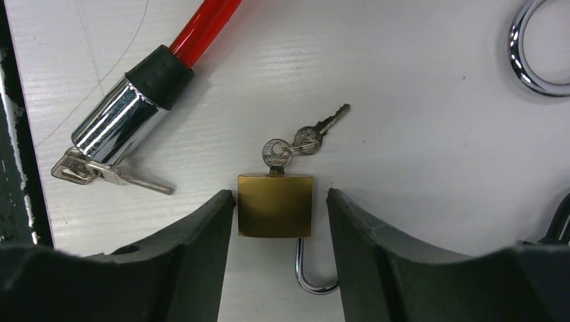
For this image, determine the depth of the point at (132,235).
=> 15.6 centimeters
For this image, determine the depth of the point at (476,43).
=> 14.4 centimeters
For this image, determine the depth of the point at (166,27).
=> 14.5 centimeters
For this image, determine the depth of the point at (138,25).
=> 14.5 centimeters
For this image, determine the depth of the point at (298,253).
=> 15.6 centimeters
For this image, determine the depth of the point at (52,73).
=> 14.8 centimeters
